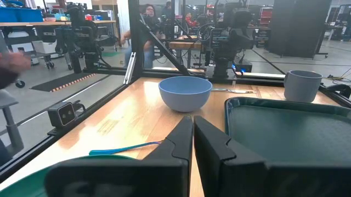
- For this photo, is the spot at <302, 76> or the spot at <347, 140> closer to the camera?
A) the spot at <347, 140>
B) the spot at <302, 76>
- A
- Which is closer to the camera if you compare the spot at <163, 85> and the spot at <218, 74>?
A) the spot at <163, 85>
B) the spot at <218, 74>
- A
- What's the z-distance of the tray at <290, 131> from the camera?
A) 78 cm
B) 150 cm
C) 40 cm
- C
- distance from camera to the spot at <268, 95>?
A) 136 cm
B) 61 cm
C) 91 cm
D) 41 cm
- B
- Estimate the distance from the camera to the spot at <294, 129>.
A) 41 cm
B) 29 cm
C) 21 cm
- A
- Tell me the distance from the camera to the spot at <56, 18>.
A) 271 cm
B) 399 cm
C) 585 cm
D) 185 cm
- A
